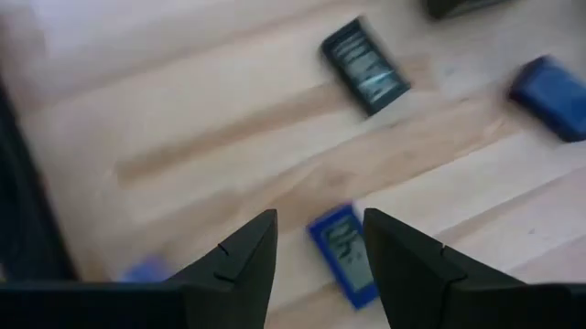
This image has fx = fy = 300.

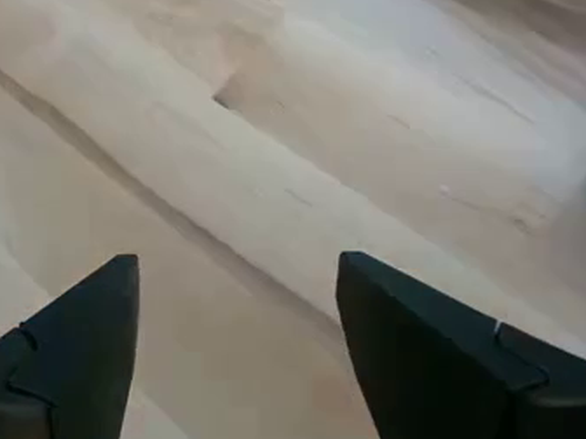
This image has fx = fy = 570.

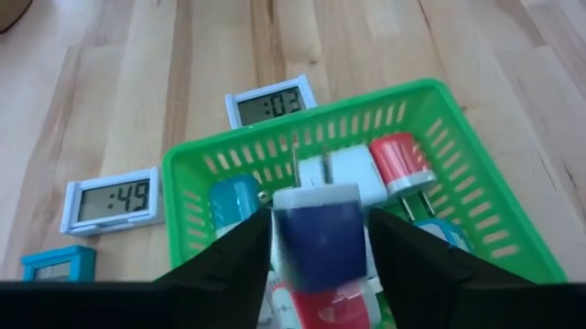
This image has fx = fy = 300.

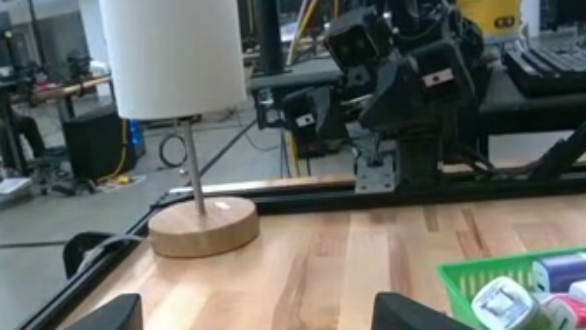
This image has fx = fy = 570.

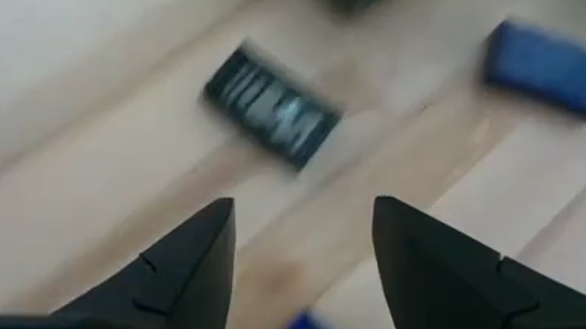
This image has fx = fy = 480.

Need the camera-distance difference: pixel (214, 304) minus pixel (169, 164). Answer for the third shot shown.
-3.7 inches
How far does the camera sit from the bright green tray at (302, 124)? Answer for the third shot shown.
6.2 inches
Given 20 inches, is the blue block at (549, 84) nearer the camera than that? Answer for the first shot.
yes
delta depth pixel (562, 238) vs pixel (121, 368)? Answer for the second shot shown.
3.0 inches
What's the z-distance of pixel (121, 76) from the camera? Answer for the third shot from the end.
9.9 inches
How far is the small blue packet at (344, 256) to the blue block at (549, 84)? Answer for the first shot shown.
7.5 inches
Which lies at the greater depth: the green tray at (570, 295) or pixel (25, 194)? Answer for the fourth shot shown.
pixel (25, 194)
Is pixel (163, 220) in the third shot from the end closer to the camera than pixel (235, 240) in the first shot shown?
no
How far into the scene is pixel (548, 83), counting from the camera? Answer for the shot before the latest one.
37.9 inches
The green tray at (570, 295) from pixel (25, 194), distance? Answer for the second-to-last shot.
169.9 inches
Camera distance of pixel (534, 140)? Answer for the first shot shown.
8.7 inches
